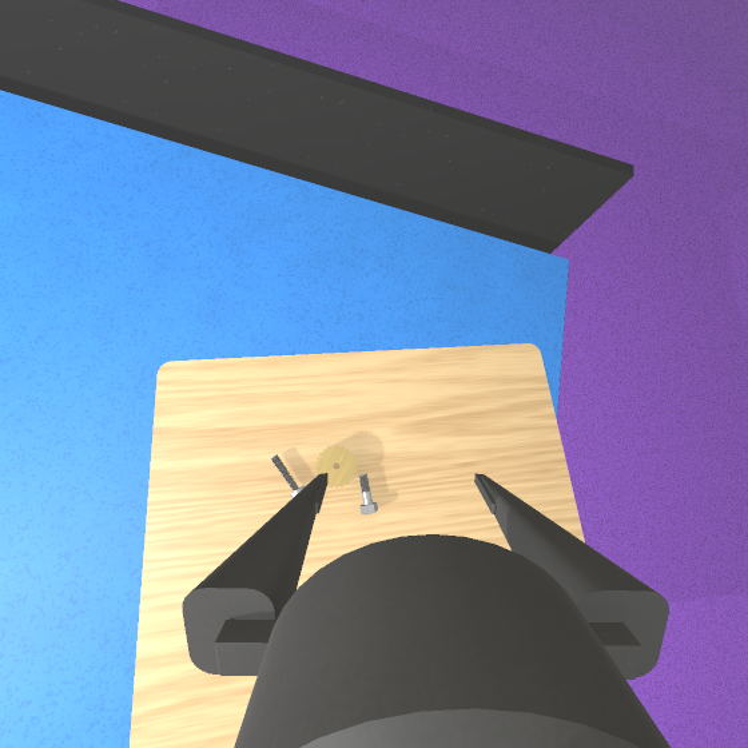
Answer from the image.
the bolt at <366, 497> target offset from the gripper tips ... Left by 0.9 in, down by 6.1 in and forward by 8.7 in.
the surface at <210, 266> target offset from the gripper tips ... Left by 9.9 in, up by 5.1 in and forward by 13.7 in.
fingertips nearer the gear at <337, 457> or the surface at <388, 369> ... The gear at <337, 457>.
the bolt at <287, 476> sideways distance from gripper ... Left by 4.7 in.
the bolt at <287, 476> forward offset from the fingertips along the approach axis ... 8.8 in.
gap fingertips the surface at <397, 448> ... 11.4 in.
